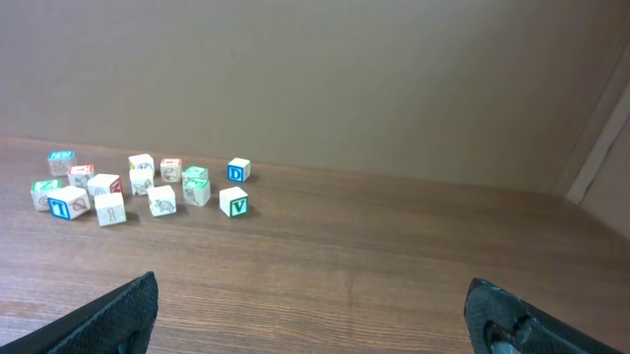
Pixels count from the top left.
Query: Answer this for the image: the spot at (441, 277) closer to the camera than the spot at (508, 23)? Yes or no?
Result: yes
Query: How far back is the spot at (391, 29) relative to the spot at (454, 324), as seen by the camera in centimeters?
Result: approximately 20.6 cm
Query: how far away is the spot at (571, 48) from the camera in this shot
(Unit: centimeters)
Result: approximately 53.6 cm
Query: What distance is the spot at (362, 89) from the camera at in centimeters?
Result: approximately 57.0 cm
